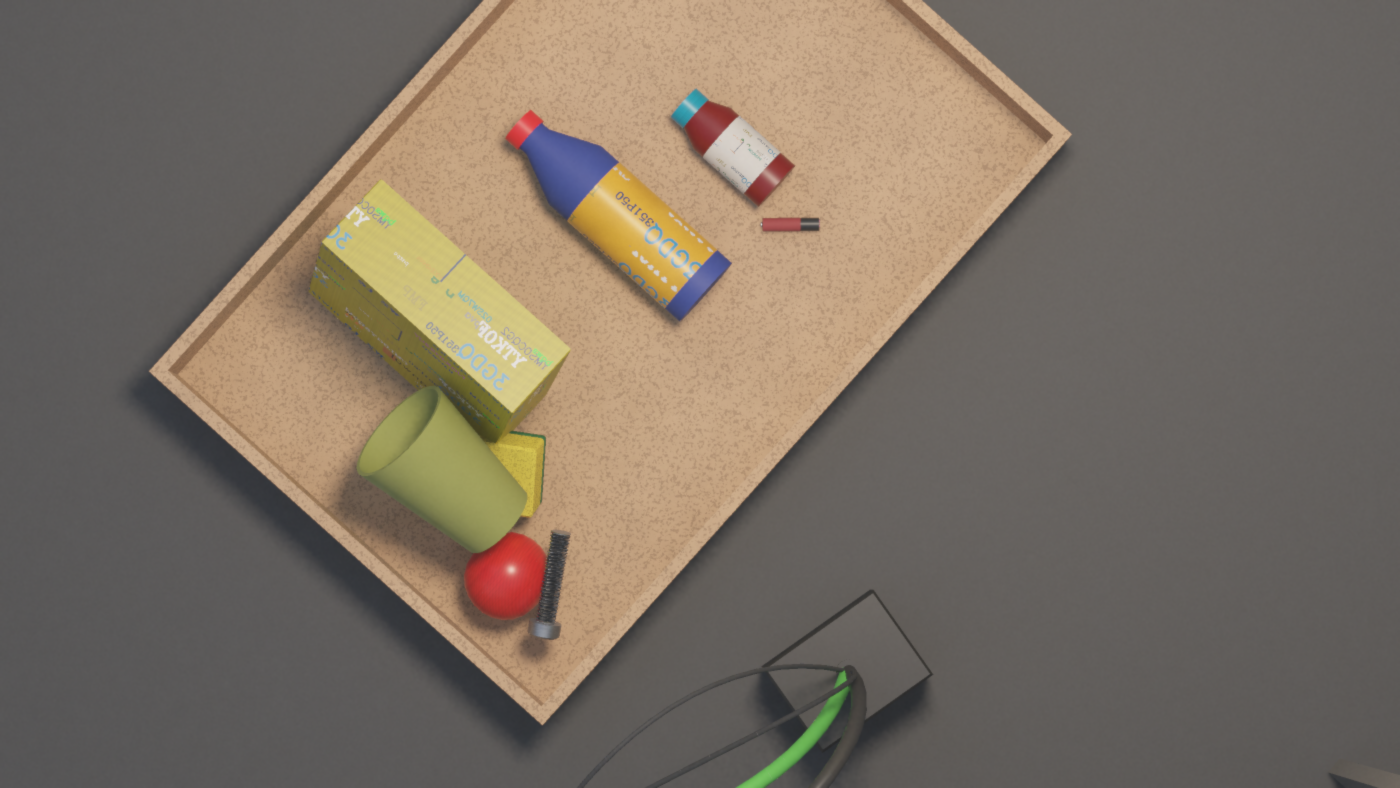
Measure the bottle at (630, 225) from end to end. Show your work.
Physical size ~ 19.6 cm
Endpoints: (516, 123), (706, 293)
Size in pixels = sqrt((706 - 516)**2 + (293 - 123)**2) = 255 px
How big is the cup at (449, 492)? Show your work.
Physical size ~ 13.0 cm
Endpoints: (386, 416), (493, 544)
Size in pixels = sqrt((493 - 386)**2 + (544 - 416)**2) = 167 px
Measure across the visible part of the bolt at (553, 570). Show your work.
Physical size ~ 8.3 cm
Endpoints: (542, 638), (560, 530)
Size in pixels = sqrt((560 - 542)**2 + (638 - 530)**2) = 109 px
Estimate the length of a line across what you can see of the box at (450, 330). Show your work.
Physical size ~ 19.9 cm
Endpoints: (335, 227), (535, 406)
Size in pixels = sqrt((535 - 335)**2 + (406 - 227)**2) = 268 px
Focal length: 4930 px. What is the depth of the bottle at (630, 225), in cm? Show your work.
Depth = focal length * physical size / size in pixels = 4930 * 19.6 / 255 = 378.9 cm
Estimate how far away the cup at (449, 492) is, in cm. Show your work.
Depth = focal length * physical size / size in pixels = 4930 * 13.0 / 167 = 383.8 cm
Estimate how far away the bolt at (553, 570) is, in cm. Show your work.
Depth = focal length * physical size / size in pixels = 4930 * 8.3 / 109 = 375.4 cm
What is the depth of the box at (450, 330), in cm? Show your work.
Depth = focal length * physical size / size in pixels = 4930 * 19.9 / 268 = 366.1 cm
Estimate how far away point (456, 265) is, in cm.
363.4
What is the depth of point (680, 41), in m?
3.813
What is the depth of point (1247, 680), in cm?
379.6
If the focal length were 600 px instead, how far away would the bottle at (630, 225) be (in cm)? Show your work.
Depth = focal length * physical size / size in pixels = 600 * 19.6 / 255 = 46.1 cm
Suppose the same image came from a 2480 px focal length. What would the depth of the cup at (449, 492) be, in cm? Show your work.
Depth = focal length * physical size / size in pixels = 2480 * 13.0 / 167 = 193.1 cm
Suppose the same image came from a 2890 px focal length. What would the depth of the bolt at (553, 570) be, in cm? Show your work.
Depth = focal length * physical size / size in pixels = 2890 * 8.3 / 109 = 220.1 cm
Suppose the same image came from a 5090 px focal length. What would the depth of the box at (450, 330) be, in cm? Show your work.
Depth = focal length * physical size / size in pixels = 5090 * 19.9 / 268 = 378.0 cm
